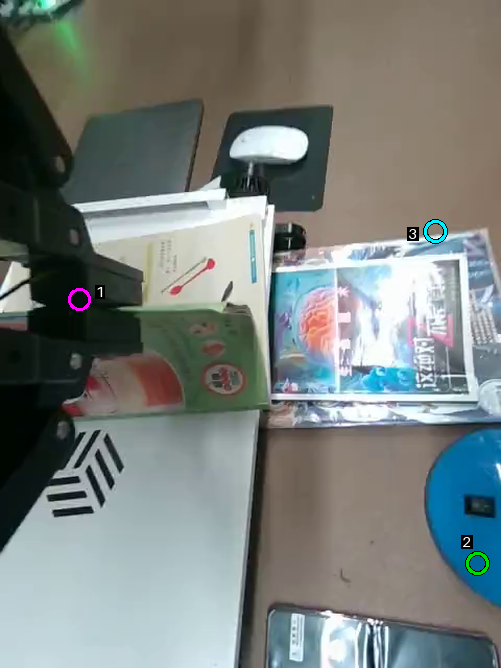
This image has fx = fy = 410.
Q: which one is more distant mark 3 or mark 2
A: The more distant is mark 3.
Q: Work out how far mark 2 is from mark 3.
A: Roughly 0.338 m in a straight line.
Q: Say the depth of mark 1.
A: Looks like 0.111 m.
